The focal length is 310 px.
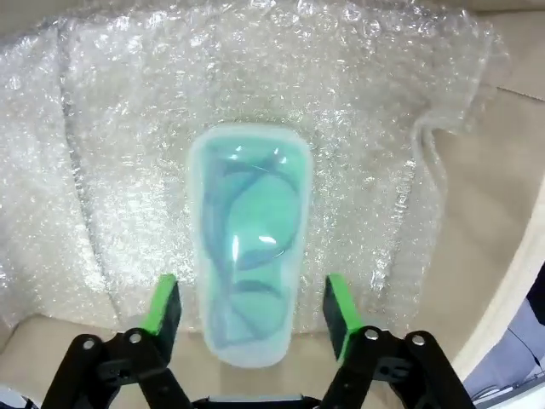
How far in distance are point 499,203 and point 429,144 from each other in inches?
2.01

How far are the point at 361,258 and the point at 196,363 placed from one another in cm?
14.7

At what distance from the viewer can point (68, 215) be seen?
0.183 metres

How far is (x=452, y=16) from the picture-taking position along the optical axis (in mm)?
99

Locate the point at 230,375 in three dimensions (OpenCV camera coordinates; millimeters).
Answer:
(-32, 123, 206)

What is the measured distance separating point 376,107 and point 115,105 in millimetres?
145

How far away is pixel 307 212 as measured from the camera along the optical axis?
0.560 feet

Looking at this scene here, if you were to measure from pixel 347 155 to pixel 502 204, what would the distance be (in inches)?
3.51

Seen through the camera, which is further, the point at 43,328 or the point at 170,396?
the point at 43,328

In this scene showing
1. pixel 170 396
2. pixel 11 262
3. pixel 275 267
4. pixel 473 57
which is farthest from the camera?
pixel 11 262

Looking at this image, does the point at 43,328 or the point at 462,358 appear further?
the point at 43,328

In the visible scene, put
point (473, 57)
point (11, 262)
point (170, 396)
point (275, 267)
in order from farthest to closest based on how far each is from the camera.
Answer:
point (11, 262), point (275, 267), point (473, 57), point (170, 396)

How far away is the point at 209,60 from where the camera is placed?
0.473 ft

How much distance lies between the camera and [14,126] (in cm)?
15.0

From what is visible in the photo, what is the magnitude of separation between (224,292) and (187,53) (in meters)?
0.135

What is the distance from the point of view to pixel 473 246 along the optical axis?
125mm

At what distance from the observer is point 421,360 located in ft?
0.282

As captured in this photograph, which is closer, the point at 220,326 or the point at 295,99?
the point at 295,99

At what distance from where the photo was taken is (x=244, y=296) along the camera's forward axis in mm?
178

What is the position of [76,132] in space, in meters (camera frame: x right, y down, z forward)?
(-0.120, -0.048, 0.157)

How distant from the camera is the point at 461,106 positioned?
122mm

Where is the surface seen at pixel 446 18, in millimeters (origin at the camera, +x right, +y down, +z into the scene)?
(76, -85, 101)

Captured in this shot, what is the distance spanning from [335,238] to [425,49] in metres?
0.125
